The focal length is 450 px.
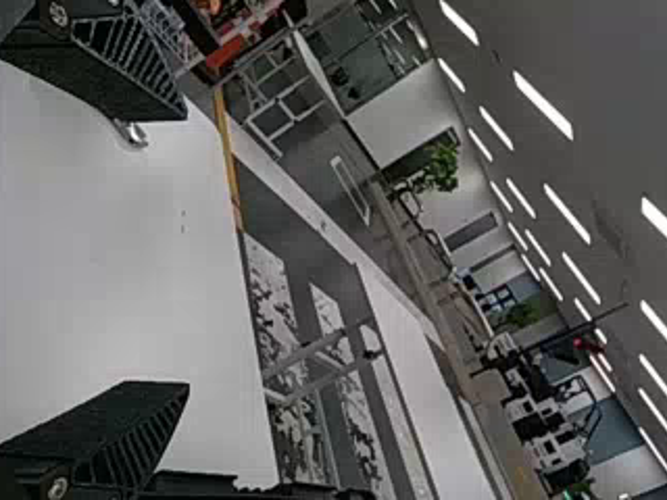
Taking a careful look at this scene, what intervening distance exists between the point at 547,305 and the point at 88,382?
1143.2 centimetres

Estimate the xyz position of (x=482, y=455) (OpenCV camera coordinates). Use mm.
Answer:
(1764, 2430, 5258)

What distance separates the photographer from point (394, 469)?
2823 mm

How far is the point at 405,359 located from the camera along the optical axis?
147.0 cm

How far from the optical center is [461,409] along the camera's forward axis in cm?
555.2

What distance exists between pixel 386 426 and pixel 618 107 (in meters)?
3.246

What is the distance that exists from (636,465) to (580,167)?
8462mm

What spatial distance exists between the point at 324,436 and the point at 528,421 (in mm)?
7468

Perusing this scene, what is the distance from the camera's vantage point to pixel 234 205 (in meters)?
2.829

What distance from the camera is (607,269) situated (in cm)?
654.2

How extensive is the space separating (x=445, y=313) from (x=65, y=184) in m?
7.462

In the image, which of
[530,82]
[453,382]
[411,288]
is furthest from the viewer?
[411,288]

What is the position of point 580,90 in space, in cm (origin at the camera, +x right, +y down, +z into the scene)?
(239.2, -154.7, 424.0)

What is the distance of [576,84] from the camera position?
423.5cm

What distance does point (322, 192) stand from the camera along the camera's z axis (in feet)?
16.375

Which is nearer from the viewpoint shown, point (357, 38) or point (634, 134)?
point (634, 134)

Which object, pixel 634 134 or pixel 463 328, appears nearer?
pixel 634 134

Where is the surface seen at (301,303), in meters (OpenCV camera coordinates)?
(-0.203, 0.340, 2.920)

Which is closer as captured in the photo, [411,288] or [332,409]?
[332,409]

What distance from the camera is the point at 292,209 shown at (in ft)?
12.525

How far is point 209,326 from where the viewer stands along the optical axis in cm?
63.3

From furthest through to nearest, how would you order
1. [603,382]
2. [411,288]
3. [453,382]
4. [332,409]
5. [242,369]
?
[603,382]
[411,288]
[453,382]
[332,409]
[242,369]

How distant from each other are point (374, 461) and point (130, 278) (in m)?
2.444
